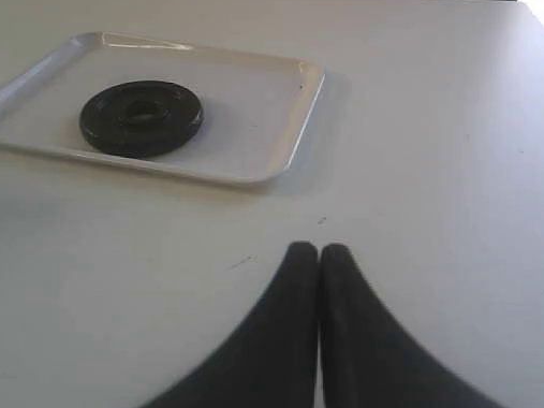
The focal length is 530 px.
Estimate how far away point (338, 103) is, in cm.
45.9
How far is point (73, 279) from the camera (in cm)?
29.5
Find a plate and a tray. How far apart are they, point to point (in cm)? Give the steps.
Plate: pixel (141, 117), depth ≈ 40.7 cm
Tray: pixel (265, 117), depth ≈ 43.6 cm
Gap across the image ≈ 9.2 cm
Depth gap = 43.6 − 40.7 = 2.9 cm
Distance = √(gap across the image² + depth gap²) = √(9.2² + 2.9²) = 9.6 cm
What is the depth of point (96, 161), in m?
0.377
